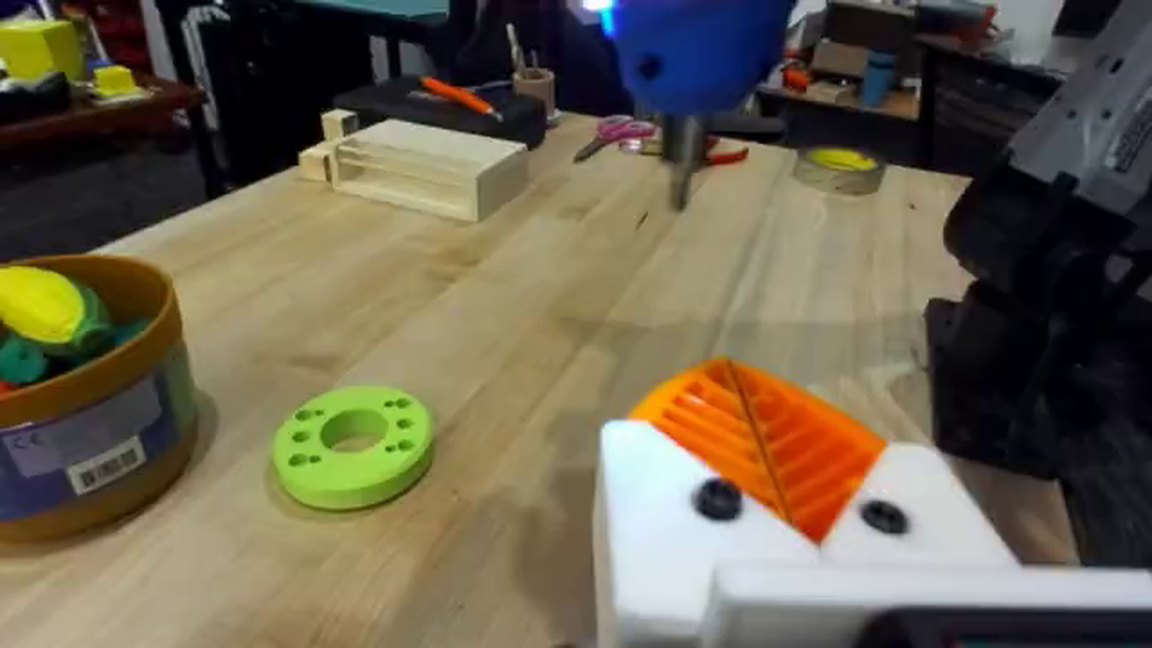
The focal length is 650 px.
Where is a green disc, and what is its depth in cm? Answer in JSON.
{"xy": [353, 440], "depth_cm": 39.4}
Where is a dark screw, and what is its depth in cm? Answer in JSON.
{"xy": [717, 495], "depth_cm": 11.2}
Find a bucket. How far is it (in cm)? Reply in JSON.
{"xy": [98, 425], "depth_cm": 30.3}
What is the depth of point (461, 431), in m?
0.410
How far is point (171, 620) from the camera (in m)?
0.297
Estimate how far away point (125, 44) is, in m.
3.015
